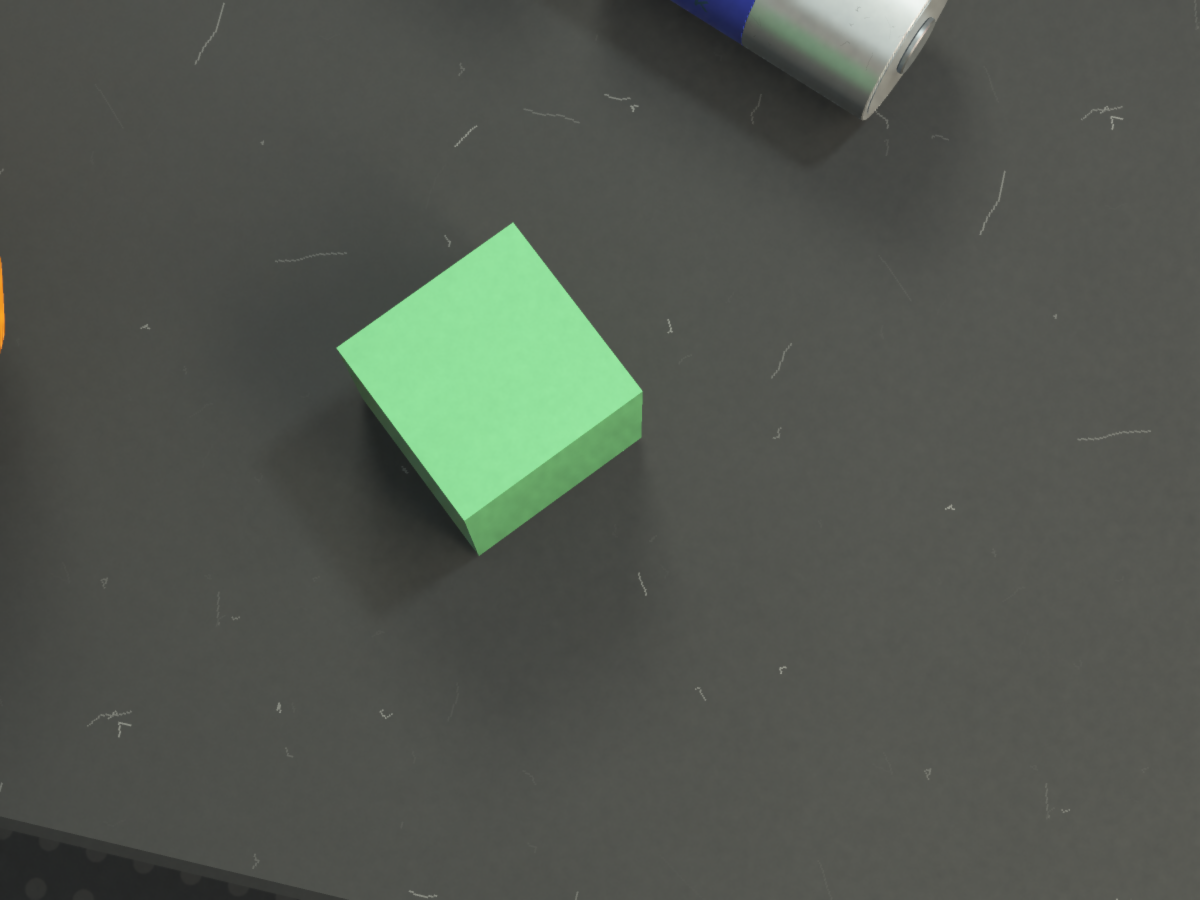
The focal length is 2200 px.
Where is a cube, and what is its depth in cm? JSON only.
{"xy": [495, 388], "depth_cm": 36.8}
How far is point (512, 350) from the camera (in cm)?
37.0
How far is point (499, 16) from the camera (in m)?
0.42
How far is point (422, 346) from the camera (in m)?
0.37
